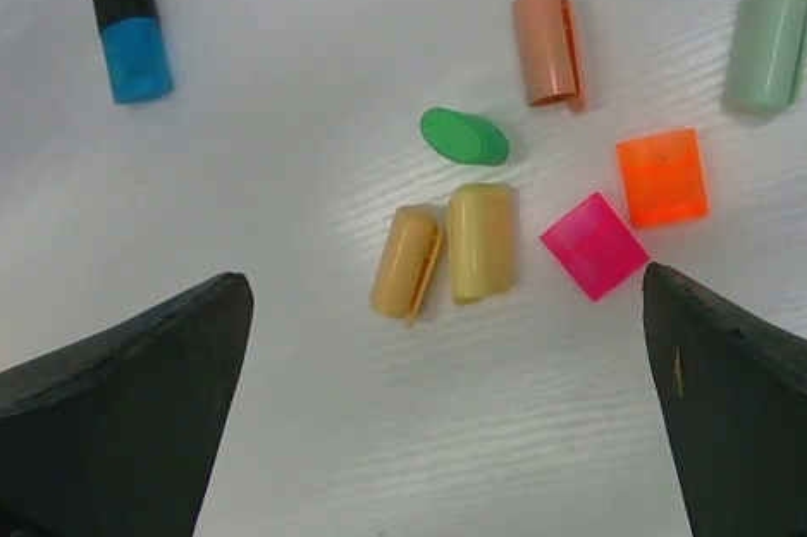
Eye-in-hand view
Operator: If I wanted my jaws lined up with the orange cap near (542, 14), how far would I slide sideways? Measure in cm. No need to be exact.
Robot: right by 3 cm
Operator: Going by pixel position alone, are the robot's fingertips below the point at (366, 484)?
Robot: no
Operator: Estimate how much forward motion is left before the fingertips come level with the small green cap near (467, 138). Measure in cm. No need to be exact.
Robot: 8 cm
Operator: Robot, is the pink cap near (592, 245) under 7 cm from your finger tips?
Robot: no
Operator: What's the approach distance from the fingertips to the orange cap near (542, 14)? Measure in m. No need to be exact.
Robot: 0.11 m
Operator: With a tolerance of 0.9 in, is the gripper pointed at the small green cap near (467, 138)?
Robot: no
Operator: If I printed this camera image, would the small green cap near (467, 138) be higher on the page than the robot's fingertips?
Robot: yes
